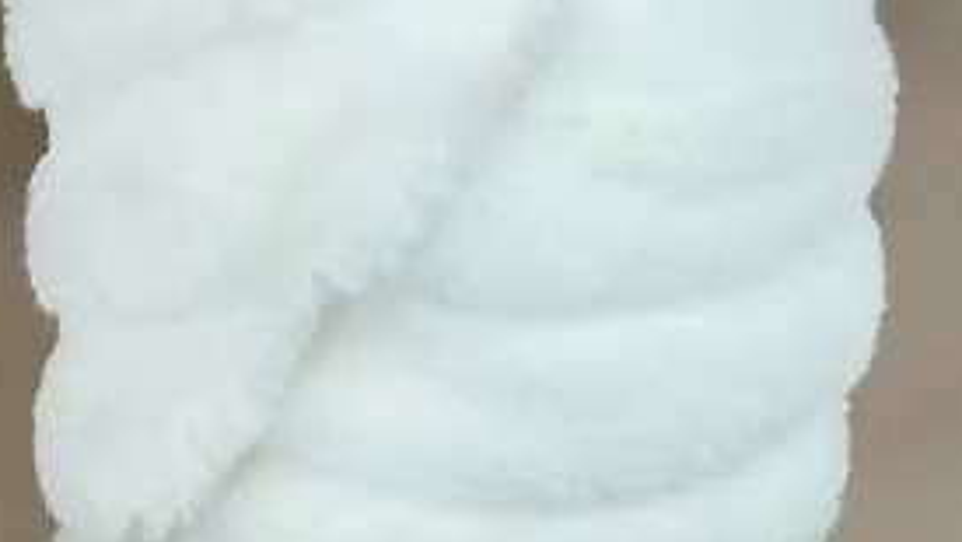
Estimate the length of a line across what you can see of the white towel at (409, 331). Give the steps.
Real size ≈ 7.0 cm
Edge pixels: (47, 360), (884, 295)
Size in pixels = √((884 - 47)² + (360 - 295)²) = 840 px
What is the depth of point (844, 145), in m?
0.094
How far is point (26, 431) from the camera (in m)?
0.158
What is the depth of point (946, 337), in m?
0.174
